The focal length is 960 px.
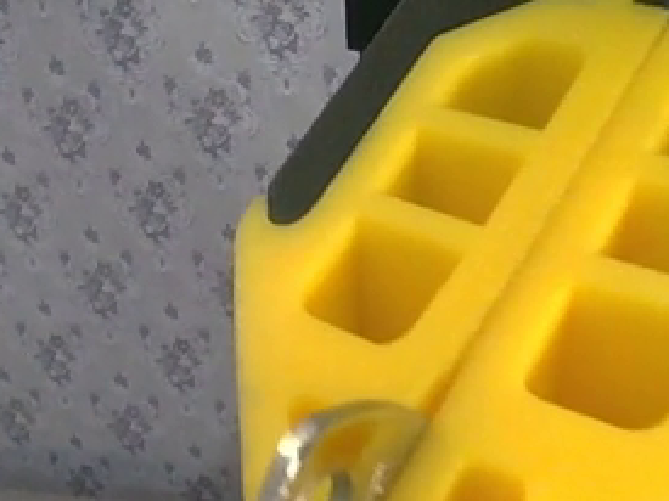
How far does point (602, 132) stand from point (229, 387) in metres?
0.700

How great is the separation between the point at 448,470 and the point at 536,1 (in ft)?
0.160

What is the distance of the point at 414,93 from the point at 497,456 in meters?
0.037

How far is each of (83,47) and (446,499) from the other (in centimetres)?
67.0

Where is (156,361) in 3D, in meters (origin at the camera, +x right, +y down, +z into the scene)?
(-0.146, 0.091, 0.771)

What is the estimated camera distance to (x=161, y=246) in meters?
0.731

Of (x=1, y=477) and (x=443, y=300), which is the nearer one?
(x=443, y=300)

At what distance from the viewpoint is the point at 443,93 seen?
89 mm

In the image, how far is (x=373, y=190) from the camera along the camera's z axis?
8.3cm

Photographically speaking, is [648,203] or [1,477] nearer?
[648,203]

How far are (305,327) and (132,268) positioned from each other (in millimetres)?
688

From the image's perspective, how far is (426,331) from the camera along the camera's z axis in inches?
2.85

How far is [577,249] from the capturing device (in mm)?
74

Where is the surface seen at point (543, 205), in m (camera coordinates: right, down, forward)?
(0.016, -0.003, 0.077)

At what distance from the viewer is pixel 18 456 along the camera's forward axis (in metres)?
0.849

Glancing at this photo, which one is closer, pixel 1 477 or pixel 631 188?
pixel 631 188

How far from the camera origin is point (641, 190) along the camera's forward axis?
3.02 inches

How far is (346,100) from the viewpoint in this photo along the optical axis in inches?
3.59

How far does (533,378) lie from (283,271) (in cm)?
2.2

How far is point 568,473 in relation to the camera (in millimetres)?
63

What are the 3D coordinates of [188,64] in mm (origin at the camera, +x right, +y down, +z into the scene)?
(-102, -127, 674)
